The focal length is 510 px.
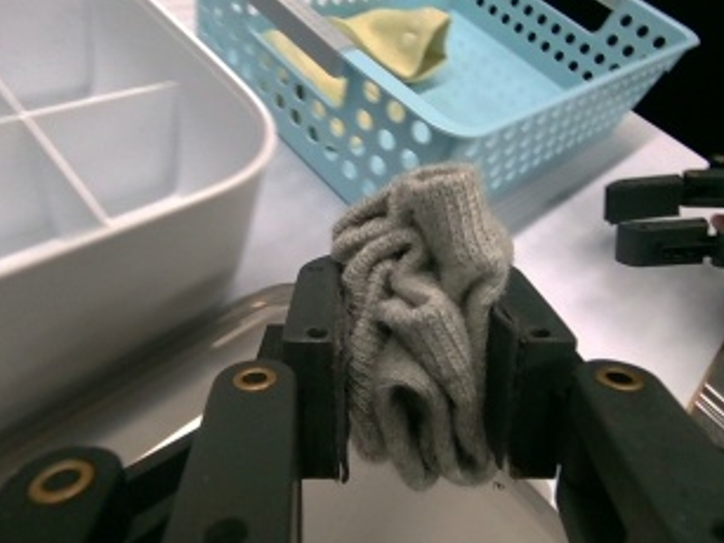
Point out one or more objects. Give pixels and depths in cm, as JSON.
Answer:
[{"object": "bunched grey knit sock", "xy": [420, 315], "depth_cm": 8.3}]

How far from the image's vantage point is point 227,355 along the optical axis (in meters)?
0.20

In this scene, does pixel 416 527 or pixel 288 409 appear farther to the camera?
pixel 416 527

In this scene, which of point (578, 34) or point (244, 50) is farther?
point (578, 34)

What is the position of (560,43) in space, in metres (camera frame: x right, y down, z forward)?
(0.164, -0.189, 0.424)

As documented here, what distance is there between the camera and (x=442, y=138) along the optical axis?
0.20m

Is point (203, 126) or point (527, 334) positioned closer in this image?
point (527, 334)

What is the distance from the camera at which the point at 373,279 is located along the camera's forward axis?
0.306 feet

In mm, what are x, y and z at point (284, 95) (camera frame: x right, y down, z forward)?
(-41, -93, 269)

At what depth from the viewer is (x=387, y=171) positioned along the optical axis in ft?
0.78

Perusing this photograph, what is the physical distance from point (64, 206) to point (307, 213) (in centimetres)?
11.3

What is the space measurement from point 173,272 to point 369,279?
0.307 ft

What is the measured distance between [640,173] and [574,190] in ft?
0.25

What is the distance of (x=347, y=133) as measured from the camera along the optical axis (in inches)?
9.66

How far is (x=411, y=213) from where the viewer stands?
0.304ft

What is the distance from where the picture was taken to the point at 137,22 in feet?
0.69

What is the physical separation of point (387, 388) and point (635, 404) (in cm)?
3.7

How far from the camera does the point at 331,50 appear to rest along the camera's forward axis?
0.21 m
